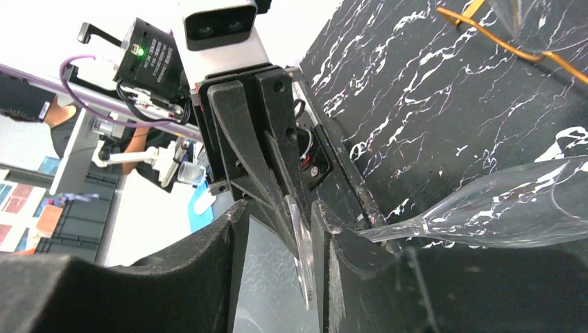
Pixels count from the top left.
From the camera, how far is pixel (185, 221)?
115.6 cm.
Looking at this photo, what's the depth of pixel (169, 268)?
6.3 cm.
How far does the camera sit from pixel (470, 106)?
35.6 cm.
What's the camera's distance to pixel (4, 195)?
235.3 cm.
